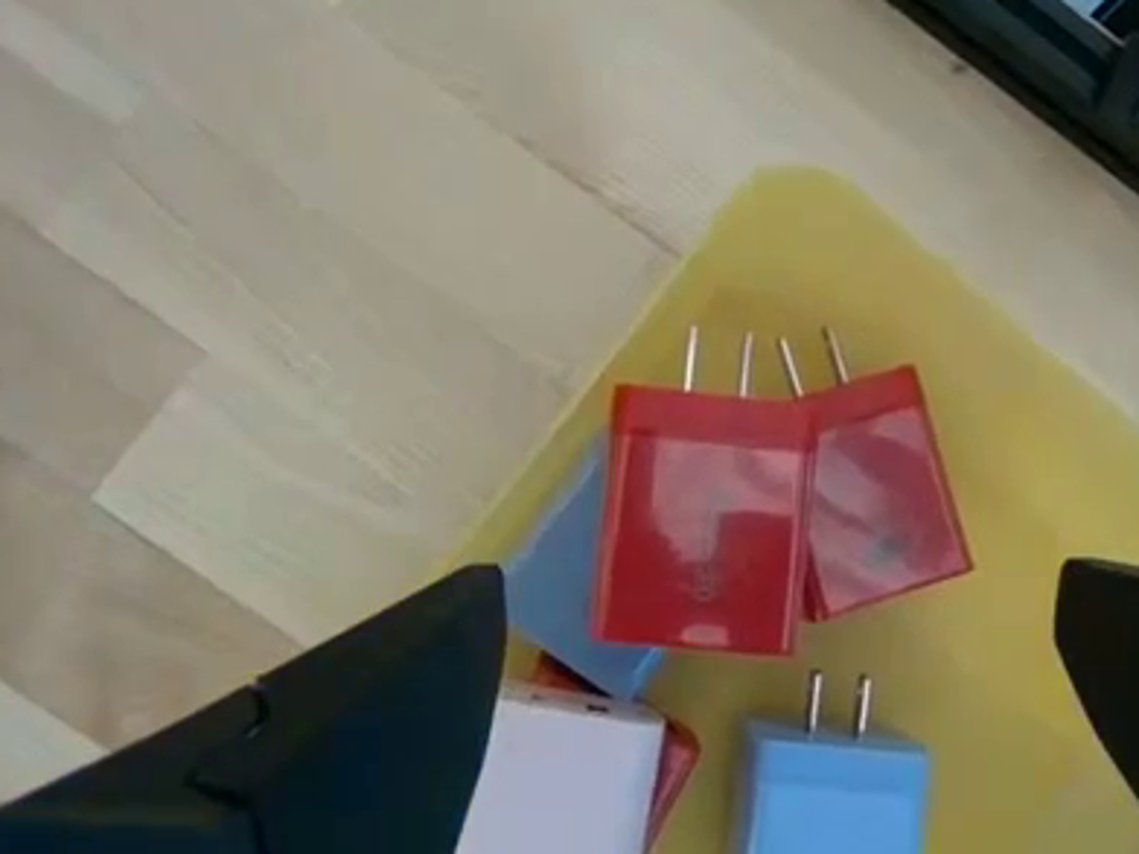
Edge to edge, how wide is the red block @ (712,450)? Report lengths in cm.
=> 4.3 cm
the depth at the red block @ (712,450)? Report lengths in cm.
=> 20.3 cm
